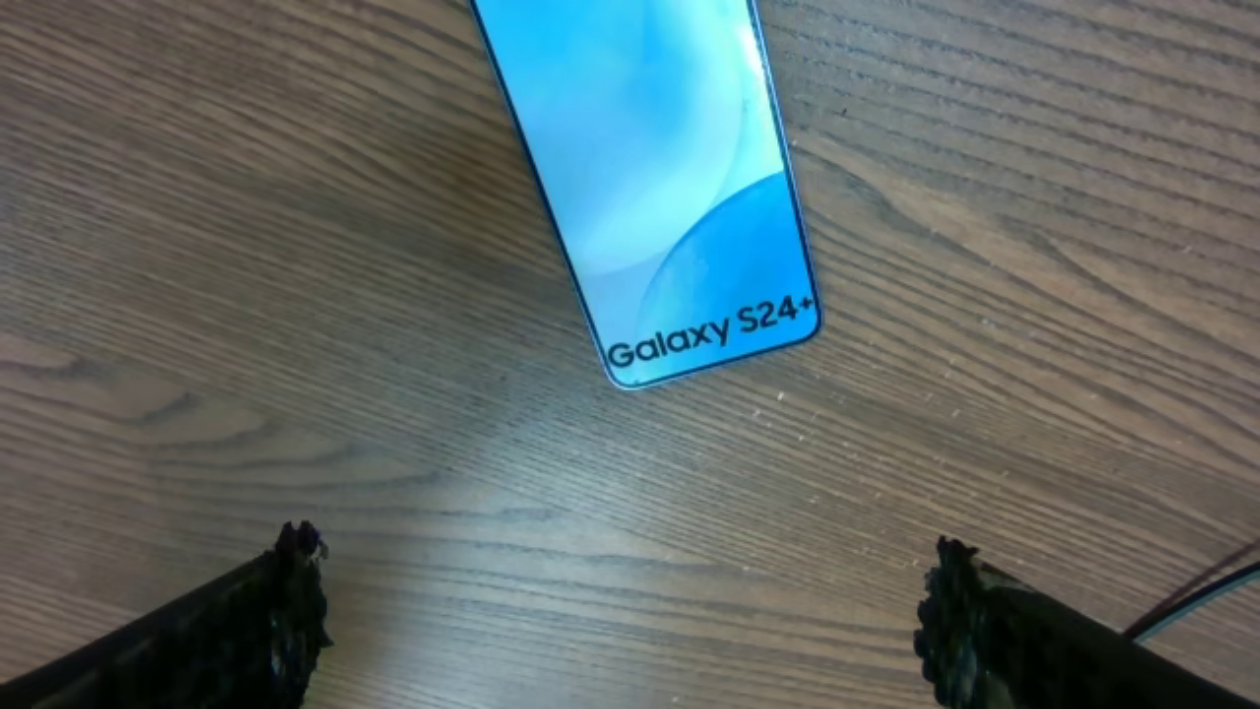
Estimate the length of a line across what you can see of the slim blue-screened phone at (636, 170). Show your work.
True size: about 7.5 cm
Edges: (544, 197), (783, 130)
Size in pixels = sqrt((783 - 544)^2 + (197 - 130)^2) = 248 px
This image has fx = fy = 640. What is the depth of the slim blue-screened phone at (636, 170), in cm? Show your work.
Depth = focal length * true size / size in pixels = 640 * 7.5 / 248 = 19.4 cm
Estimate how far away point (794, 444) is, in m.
0.241
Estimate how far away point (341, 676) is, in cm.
29.7
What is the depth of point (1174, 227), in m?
0.206
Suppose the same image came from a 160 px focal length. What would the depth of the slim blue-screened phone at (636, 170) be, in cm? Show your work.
Depth = focal length * true size / size in pixels = 160 * 7.5 / 248 = 4.8 cm
